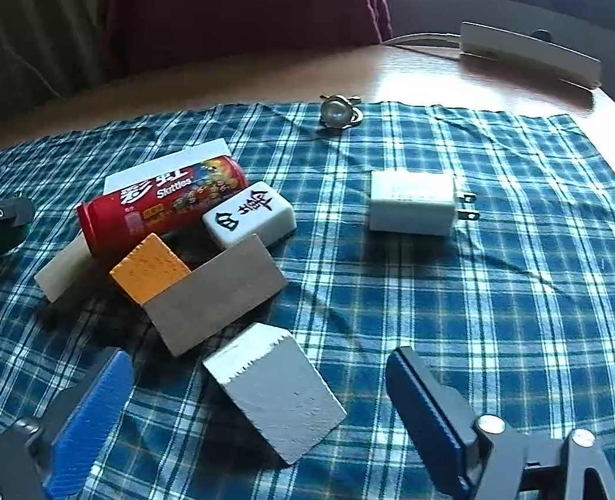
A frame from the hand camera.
What margin of depth does the surface at x=434, y=216 have over the surface at x=180, y=327? Answer in a sentence. Answer: The depth of the surface at x=434, y=216 exceeds that of the surface at x=180, y=327 by 2.9 centimeters.
Would the surface at x=241, y=62 be farther from the viewpoint than the surface at x=79, y=399? Return a boolean. Answer: True
how far away is the surface at x=449, y=376 from the camera in this shot
Answer in a sentence. Answer: The estimated depth of the surface at x=449, y=376 from the camera is 13.1 centimeters.
Does the surface at x=239, y=467 fall at a range of less than 9 centimeters from the camera? Return a boolean. Answer: False
Need depth of the surface at x=252, y=443 from the camera. Answer in a sentence. Answer: From the lens, the surface at x=252, y=443 is about 12.0 centimeters away.
Compute the norm of the vector from the surface at x=241, y=62 to the surface at x=239, y=467. Answer in a sentence. Answer: Going straight from the surface at x=241, y=62 to the surface at x=239, y=467 covers 43.9 centimeters.
